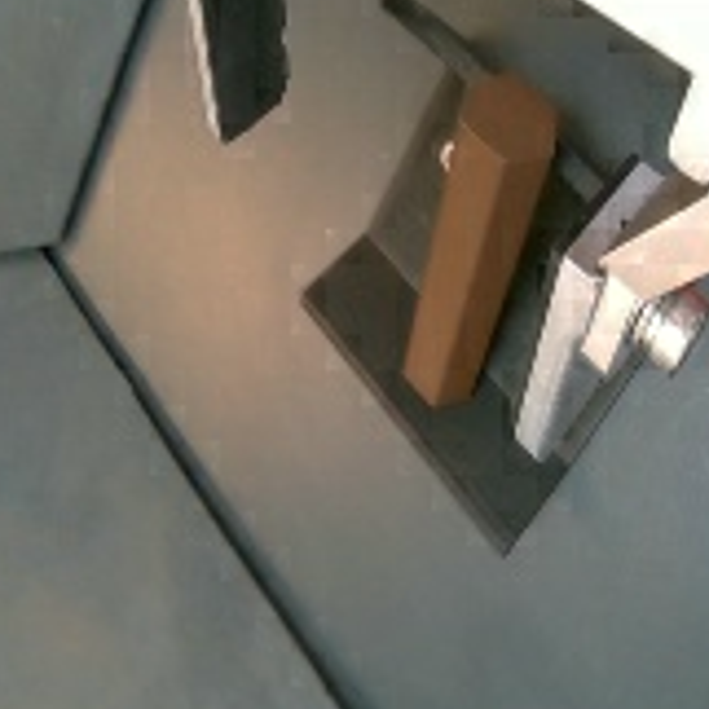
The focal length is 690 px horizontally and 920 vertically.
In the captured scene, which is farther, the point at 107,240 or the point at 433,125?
the point at 107,240

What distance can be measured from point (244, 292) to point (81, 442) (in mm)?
118

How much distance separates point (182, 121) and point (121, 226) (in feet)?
0.218

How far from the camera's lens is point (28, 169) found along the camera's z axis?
15.99 inches

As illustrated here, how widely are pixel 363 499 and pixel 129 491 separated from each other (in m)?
0.135

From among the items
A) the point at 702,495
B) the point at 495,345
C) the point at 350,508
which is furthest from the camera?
the point at 350,508

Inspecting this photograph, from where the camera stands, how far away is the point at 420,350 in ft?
0.887

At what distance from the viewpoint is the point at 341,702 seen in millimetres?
353

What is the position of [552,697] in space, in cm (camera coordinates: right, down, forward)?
(8.6, 11.2, 29.7)

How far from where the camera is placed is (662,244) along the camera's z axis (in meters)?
0.097

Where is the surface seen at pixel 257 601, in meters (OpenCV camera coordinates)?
(-0.051, 0.097, 0.358)

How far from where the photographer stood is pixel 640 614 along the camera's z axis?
0.276m

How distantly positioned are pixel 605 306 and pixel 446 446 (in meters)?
0.176

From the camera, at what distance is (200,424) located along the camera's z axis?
387 millimetres

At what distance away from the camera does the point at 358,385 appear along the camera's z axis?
0.334 metres

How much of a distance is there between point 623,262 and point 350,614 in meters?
0.272

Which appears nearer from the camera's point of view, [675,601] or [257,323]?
[675,601]

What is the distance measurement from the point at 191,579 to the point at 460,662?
5.64 inches

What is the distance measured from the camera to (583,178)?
221 mm

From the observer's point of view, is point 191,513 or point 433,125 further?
point 191,513

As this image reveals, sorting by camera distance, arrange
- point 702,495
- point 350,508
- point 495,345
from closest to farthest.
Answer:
point 702,495, point 495,345, point 350,508

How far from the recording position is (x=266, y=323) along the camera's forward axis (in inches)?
14.11

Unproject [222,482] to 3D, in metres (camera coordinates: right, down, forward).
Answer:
(-0.074, 0.054, 0.382)
